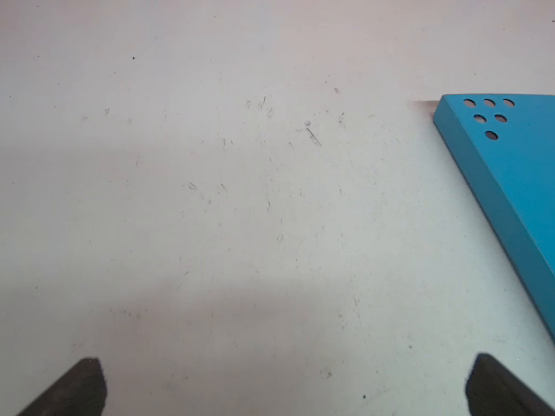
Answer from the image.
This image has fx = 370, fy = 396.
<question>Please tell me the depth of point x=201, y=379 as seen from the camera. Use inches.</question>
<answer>Approx. 6 inches.</answer>
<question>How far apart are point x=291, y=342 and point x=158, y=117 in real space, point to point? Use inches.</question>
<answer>Approx. 6 inches.</answer>
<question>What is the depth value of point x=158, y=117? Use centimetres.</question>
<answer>Approx. 24 centimetres.</answer>
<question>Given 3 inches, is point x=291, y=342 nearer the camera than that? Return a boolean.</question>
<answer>False</answer>
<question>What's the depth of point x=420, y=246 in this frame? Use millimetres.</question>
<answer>Approx. 201 millimetres.</answer>
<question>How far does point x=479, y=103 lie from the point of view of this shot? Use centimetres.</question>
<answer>Approx. 24 centimetres.</answer>
